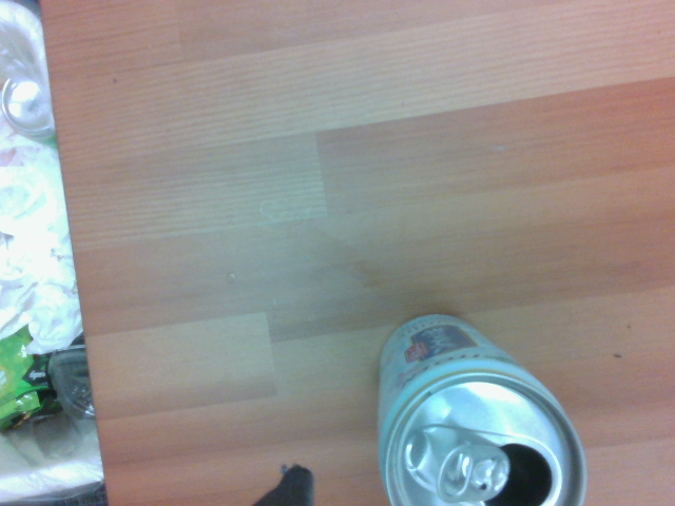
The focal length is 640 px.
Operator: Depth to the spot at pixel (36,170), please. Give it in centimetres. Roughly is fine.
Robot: 51 centimetres.
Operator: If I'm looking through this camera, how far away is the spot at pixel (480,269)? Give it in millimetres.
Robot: 318 millimetres.
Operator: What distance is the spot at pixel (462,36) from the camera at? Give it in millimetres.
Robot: 319 millimetres.
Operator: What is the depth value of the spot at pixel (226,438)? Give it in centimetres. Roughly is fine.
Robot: 32 centimetres.
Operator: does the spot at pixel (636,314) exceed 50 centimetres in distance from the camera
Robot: No.
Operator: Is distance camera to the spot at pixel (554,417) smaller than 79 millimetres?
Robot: No.
